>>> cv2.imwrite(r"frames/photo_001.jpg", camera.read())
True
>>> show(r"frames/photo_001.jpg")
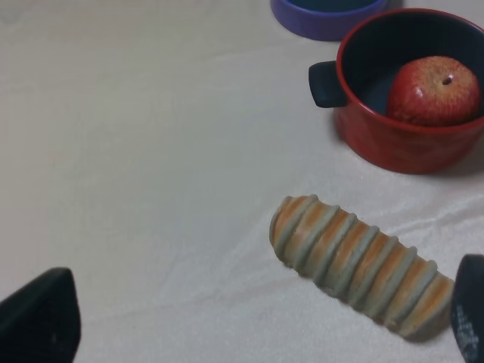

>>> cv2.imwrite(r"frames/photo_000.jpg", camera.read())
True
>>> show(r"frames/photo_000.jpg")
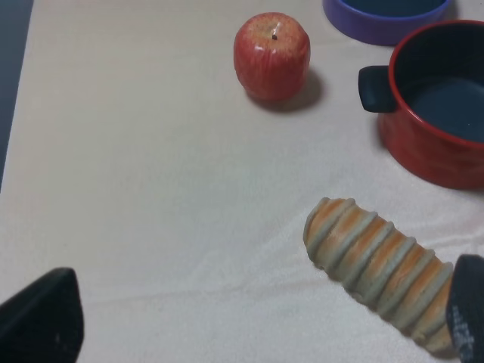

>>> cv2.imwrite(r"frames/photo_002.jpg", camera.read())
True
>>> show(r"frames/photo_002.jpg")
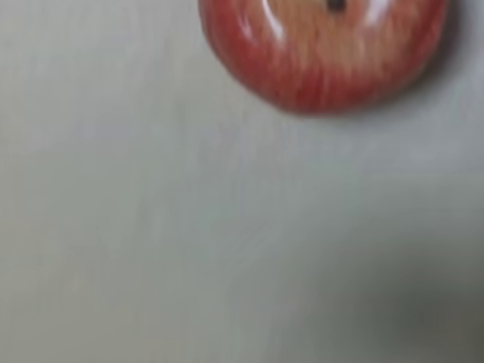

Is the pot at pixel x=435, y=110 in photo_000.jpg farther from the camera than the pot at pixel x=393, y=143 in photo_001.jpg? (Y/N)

Y

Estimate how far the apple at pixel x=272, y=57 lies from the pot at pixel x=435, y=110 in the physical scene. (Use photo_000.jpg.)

~6.9 inches

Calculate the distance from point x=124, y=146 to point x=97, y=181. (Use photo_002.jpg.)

~0.7 inches

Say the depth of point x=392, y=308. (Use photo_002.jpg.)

~13.0 inches

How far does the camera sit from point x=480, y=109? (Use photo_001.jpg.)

~15.3 inches

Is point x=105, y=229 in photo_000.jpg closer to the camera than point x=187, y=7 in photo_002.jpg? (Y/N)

N

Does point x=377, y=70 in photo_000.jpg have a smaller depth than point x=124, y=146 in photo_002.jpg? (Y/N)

N

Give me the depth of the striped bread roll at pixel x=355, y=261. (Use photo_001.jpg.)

~13.4 inches

